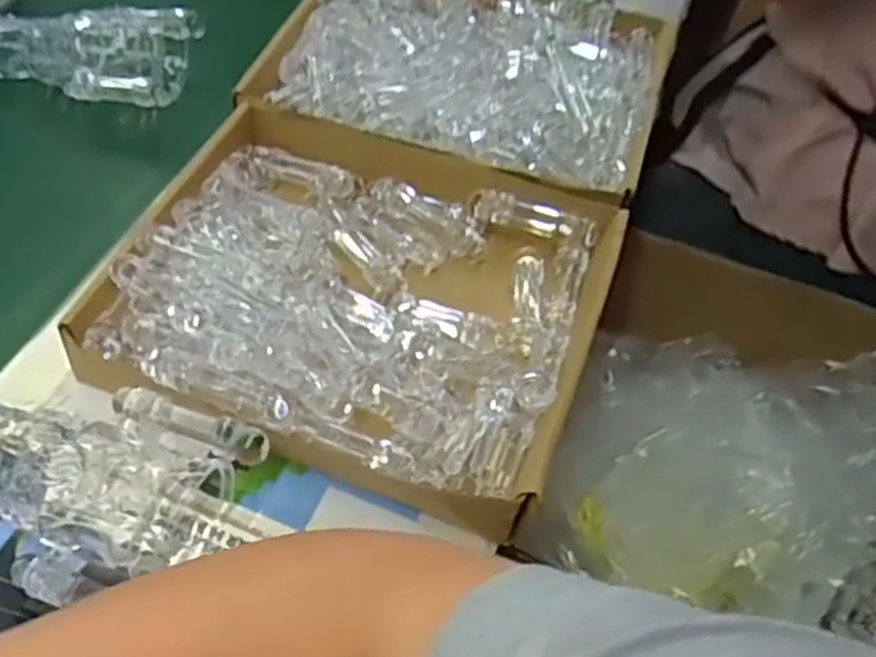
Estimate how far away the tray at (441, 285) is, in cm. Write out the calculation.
Edge pixels: (87, 281), (552, 458)
True size ≈ 34.1 cm
Size in pixels = √((552 - 87)² + (458 - 281)²) = 498 px
Focal length ≈ 840 px
Distance = focal length · true size / size in pixels = 840 · 34.1 / 498 = 57.5 cm
